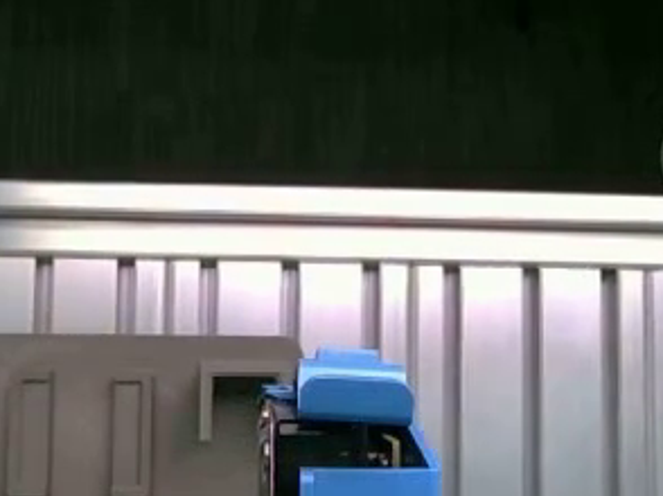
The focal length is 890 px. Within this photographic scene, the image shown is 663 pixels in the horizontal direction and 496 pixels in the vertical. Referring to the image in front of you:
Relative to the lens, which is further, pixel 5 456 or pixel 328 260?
pixel 328 260

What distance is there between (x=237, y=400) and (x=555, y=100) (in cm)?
100.9

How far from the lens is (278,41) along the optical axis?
1280 millimetres

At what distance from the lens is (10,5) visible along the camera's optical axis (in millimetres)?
1250

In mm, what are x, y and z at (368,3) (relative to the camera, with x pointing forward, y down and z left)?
(1302, -346, -51)

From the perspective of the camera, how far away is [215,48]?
1270 mm

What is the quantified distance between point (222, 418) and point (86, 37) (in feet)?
3.171

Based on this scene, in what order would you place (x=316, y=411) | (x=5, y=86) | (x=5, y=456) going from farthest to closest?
1. (x=5, y=86)
2. (x=5, y=456)
3. (x=316, y=411)

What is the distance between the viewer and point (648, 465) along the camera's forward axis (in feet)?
1.445

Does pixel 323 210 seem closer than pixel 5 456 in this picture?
No

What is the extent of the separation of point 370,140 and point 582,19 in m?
0.361

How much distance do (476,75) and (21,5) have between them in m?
0.650

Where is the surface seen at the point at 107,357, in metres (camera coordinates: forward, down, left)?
(0.409, 0.051, 0.105)

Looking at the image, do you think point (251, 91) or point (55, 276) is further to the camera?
point (251, 91)

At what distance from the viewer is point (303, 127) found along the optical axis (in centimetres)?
126.7

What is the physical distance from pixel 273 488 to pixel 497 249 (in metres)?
0.338

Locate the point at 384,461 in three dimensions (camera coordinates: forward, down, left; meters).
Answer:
(0.125, 0.030, -0.007)

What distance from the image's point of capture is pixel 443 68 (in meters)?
1.300

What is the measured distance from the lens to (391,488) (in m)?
0.115

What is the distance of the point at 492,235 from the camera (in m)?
0.447

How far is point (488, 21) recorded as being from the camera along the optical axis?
1.317 meters

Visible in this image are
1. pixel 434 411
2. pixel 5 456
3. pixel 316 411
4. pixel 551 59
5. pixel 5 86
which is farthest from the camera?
pixel 551 59

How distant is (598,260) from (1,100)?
100.0cm
